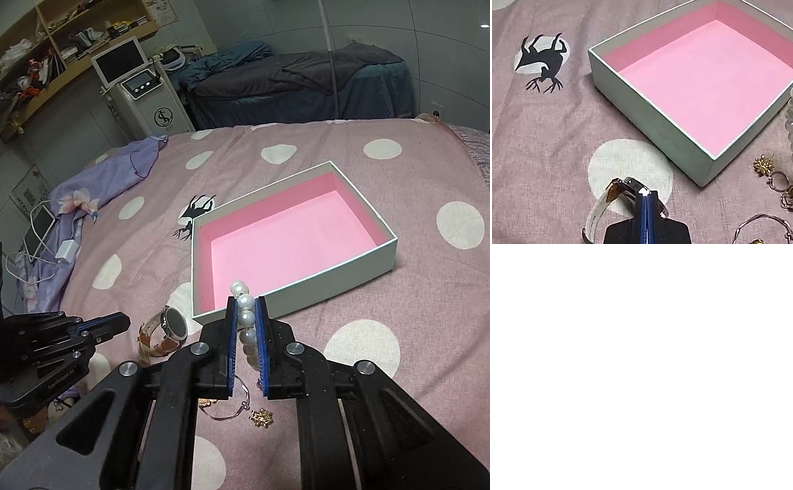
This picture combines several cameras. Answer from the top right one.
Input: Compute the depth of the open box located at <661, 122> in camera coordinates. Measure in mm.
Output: 199 mm
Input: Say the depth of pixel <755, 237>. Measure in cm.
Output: 18.1 cm
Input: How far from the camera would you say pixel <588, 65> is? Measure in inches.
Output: 11.2 in
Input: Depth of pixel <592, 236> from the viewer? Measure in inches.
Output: 6.9 in
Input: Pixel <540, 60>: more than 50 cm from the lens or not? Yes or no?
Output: no
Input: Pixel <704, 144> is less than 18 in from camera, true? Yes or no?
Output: yes
